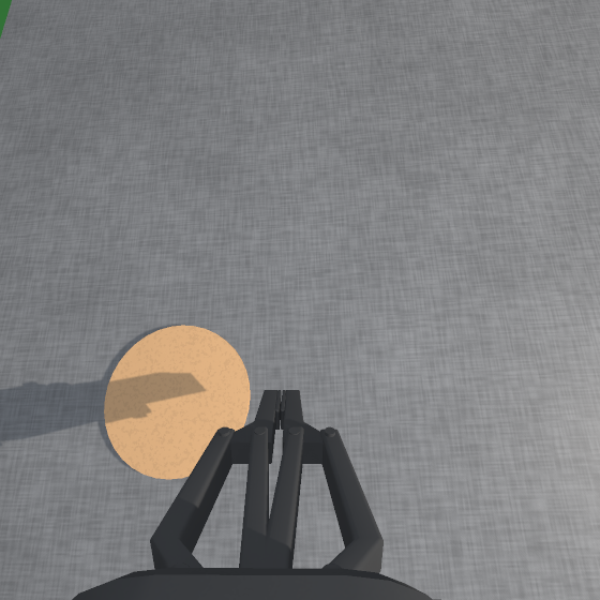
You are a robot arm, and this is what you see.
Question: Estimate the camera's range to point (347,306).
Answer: 234 millimeters.

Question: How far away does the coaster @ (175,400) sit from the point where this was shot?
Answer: 220 millimeters.

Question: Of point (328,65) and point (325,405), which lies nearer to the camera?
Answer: Point (325,405).

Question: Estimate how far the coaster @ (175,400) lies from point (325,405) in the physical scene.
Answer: 97 millimeters.

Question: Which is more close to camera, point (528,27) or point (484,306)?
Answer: Point (484,306).

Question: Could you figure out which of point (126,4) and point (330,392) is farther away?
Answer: Point (126,4).

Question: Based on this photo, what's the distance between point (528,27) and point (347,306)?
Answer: 298 millimeters.

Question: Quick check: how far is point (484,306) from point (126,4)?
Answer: 433 millimeters.

